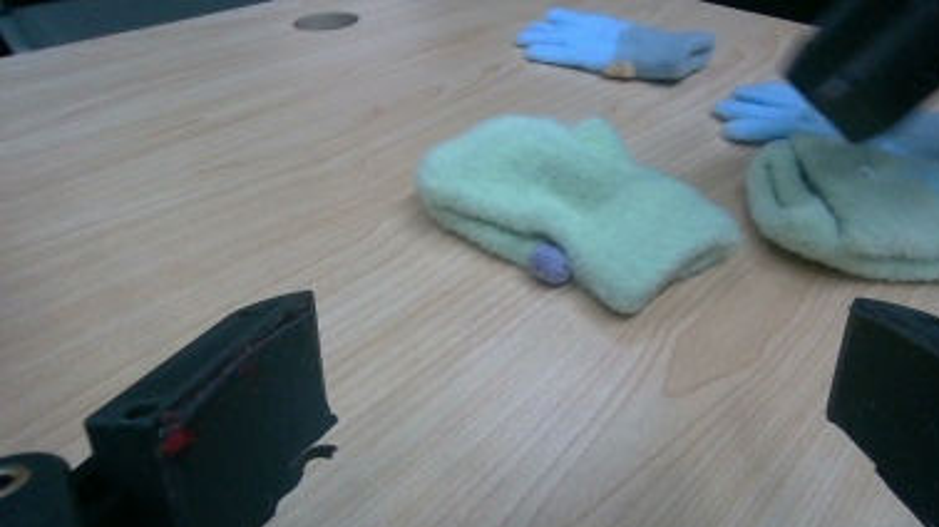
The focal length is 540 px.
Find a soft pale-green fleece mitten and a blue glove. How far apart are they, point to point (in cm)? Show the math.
Soft pale-green fleece mitten: at (535, 185), depth ≈ 20.1 cm
Blue glove: at (589, 43), depth ≈ 34.9 cm
Offset across the image ≈ 12.9 cm
Depth offset = 34.9 - 20.1 = 14.8 cm
Distance = √(offset across the image² + depth offset²) = √(12.9² + 14.8²) = 19.6 cm
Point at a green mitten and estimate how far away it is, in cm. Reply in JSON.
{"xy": [893, 217], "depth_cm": 18.4}
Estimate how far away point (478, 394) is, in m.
0.156
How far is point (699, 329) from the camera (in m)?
0.176
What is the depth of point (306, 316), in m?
0.086
